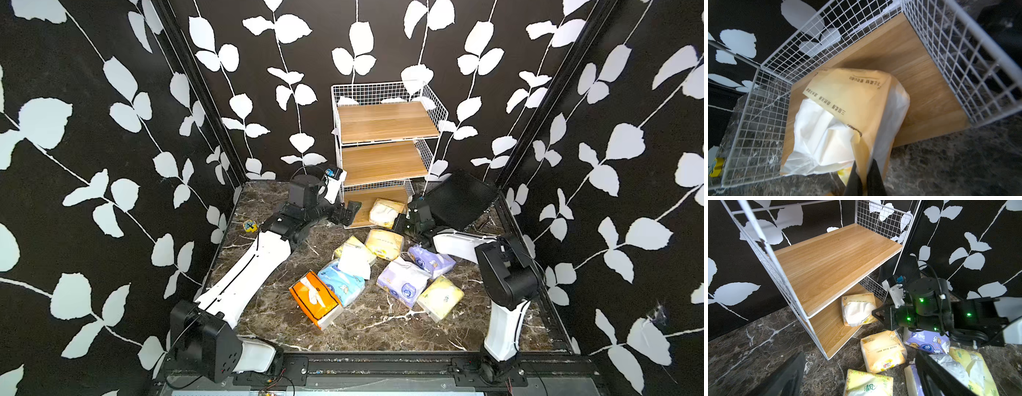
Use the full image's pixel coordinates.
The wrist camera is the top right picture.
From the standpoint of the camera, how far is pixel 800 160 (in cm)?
11.5

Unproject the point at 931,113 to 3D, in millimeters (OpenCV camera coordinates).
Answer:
(75, 14, 120)

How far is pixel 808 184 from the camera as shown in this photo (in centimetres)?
18.1

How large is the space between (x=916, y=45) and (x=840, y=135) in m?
0.151

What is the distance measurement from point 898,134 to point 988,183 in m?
0.082

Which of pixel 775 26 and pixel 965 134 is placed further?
pixel 775 26

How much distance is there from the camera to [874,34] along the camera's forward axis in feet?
0.663

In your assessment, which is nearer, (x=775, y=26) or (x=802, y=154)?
(x=802, y=154)

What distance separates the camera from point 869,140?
0.075 m

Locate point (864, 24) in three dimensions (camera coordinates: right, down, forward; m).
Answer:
(0.002, -0.163, 0.252)

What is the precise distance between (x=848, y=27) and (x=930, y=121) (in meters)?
0.267

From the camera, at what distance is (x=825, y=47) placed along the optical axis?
0.310 m

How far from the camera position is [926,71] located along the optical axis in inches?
5.39

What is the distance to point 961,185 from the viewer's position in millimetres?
102

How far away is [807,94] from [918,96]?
0.428 ft

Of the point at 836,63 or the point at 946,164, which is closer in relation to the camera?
the point at 946,164

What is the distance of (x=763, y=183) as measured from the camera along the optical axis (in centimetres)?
23.5
